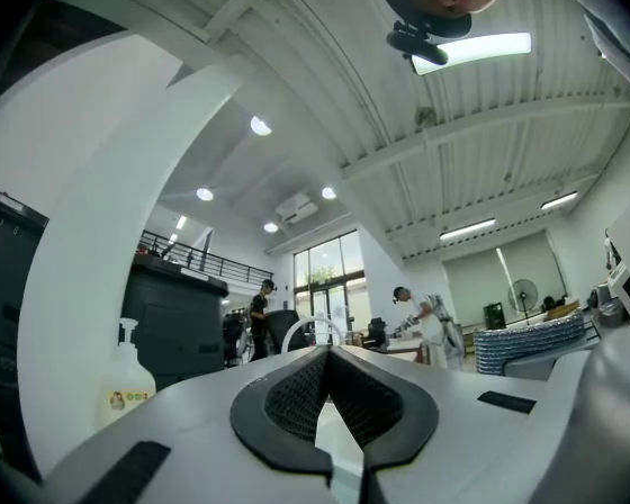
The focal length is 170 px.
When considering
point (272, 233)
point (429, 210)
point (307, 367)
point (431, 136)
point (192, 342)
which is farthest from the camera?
point (272, 233)

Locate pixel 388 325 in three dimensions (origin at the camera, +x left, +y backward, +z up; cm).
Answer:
(-194.0, -401.6, -193.9)

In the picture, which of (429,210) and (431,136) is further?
(429,210)

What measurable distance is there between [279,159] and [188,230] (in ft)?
12.02

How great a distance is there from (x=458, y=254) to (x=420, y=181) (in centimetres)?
294.8

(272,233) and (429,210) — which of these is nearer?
(429,210)

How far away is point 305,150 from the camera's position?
1494 mm

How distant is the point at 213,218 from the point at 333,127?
4.95 m

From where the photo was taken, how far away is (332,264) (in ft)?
19.22

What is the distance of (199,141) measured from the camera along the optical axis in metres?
3.18

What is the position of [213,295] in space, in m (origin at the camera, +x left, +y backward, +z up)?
(0.495, -0.747, -0.204)

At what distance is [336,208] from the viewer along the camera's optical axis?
536.5 cm

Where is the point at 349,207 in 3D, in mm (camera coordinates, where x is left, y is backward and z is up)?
(-452, -2209, 595)

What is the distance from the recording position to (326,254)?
6.14m

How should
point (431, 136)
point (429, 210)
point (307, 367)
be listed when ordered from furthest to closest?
point (429, 210), point (431, 136), point (307, 367)

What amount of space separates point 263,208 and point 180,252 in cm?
303.3

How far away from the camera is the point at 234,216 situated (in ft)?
18.35

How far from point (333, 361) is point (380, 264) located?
5070 mm

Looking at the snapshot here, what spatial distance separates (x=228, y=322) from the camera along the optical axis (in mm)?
2757

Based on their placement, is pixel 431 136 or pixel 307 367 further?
pixel 431 136

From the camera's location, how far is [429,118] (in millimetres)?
1055

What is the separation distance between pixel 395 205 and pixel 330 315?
3.96 metres

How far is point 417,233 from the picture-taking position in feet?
9.67
